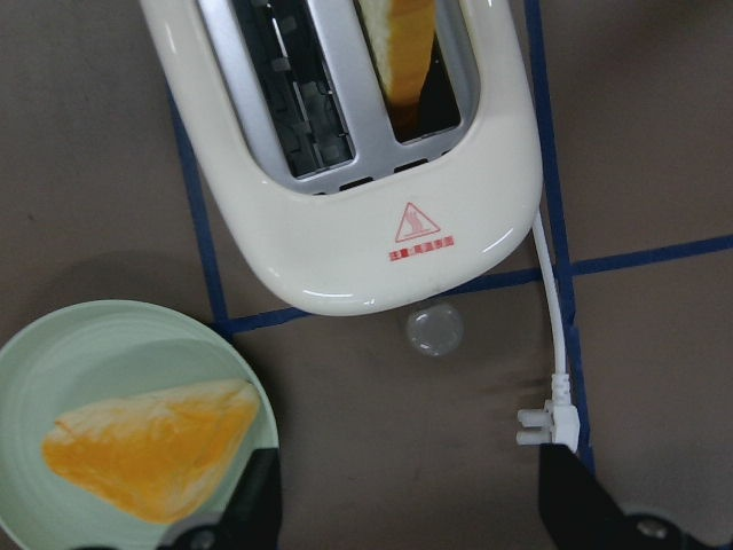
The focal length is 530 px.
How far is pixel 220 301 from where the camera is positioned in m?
0.359

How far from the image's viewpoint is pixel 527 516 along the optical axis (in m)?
0.386

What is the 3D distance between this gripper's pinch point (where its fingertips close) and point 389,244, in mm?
82

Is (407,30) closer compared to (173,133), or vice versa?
(407,30)

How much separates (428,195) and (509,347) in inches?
7.96

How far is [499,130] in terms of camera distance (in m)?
0.200

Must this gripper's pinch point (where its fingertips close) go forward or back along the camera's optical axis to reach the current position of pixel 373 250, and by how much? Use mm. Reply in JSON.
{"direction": "forward", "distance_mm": 43}

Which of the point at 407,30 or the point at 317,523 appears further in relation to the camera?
the point at 317,523

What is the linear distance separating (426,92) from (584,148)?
0.620 feet

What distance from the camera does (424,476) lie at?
1.242 feet

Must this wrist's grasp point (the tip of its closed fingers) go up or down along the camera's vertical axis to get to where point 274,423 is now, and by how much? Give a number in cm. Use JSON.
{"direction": "down", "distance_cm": 3.8}

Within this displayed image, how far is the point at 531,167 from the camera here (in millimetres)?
203

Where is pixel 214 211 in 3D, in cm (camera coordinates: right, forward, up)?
(-10.5, 35.2, 4.0)

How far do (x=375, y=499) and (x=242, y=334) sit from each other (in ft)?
0.498

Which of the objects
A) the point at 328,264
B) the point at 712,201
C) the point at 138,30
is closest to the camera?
the point at 328,264

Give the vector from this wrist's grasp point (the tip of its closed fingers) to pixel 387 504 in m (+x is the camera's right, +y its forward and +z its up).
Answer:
(0.000, 0.221, -0.107)

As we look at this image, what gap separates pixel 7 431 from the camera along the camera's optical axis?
0.356 m

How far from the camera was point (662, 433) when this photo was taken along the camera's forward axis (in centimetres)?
38.2

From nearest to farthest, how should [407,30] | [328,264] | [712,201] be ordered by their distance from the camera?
[407,30] < [328,264] < [712,201]

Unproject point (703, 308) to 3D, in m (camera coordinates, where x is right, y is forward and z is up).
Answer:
(0.234, 0.373, -0.026)

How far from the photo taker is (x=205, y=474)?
33.5 centimetres

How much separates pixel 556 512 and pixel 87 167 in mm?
340

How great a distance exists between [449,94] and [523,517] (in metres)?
0.316

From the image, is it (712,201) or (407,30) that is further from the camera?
(712,201)

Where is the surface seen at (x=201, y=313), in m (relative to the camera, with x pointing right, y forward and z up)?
(-0.117, 0.360, -0.028)

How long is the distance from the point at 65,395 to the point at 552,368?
33.6 cm

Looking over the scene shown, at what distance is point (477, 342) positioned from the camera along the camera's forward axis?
0.369m
